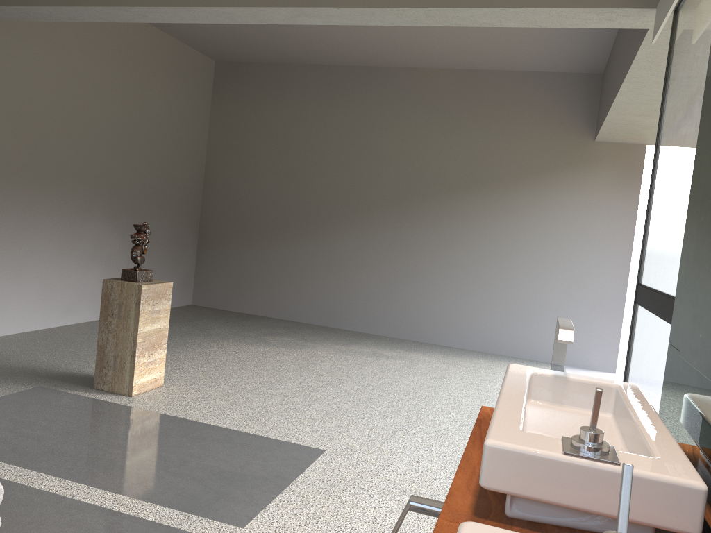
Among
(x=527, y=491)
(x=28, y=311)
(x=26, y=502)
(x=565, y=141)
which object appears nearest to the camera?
(x=527, y=491)

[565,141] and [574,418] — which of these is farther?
[565,141]

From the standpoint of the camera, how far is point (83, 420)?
3.31 m

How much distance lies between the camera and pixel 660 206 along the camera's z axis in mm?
3845

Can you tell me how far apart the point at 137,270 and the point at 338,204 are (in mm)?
3498

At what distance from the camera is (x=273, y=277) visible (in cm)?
733

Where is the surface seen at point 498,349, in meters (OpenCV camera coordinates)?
(1.53, 0.95, 6.58)

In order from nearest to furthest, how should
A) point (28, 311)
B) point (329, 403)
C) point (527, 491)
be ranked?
point (527, 491), point (329, 403), point (28, 311)

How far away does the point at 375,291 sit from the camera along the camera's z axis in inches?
274

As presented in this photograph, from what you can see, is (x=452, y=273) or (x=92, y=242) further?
(x=452, y=273)

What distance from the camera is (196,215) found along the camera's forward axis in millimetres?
7506

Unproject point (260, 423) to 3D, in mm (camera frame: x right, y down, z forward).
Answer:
(-549, 947, 3568)

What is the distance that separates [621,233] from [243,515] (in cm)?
504

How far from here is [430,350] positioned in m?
6.41

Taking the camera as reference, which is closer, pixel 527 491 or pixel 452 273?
pixel 527 491

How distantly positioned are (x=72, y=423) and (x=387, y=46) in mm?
4509

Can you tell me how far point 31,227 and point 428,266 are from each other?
12.7 feet

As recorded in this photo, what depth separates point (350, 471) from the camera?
3.02 metres

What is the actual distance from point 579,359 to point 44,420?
16.5 ft

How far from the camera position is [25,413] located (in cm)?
331

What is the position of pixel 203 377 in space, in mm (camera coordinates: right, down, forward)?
(-1094, 839, 4419)

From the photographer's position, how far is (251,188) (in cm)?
739

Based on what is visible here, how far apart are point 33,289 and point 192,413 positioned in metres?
2.50
